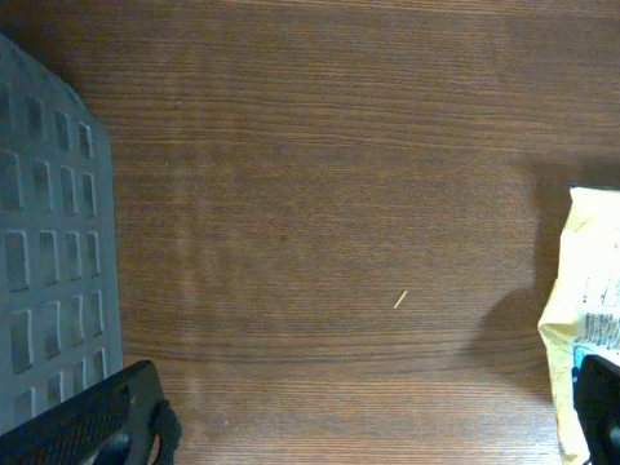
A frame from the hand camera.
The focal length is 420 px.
How far is it from the fingertips to the grey basket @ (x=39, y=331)? In cm, please. 21.2
